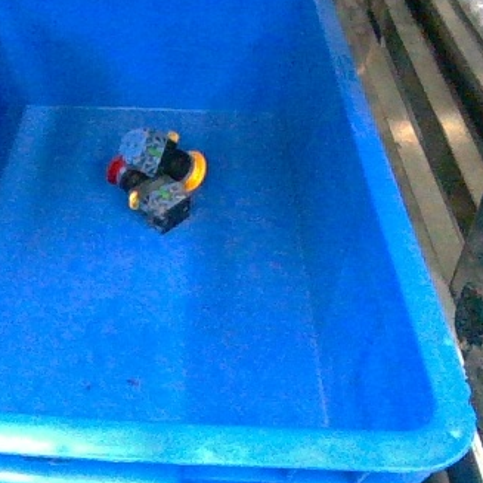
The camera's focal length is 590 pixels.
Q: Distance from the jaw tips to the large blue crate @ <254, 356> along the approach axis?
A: About 22.7 centimetres.
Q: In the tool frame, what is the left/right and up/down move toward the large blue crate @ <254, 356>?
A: Move the gripper 6.2 centimetres right and 27.0 centimetres down.
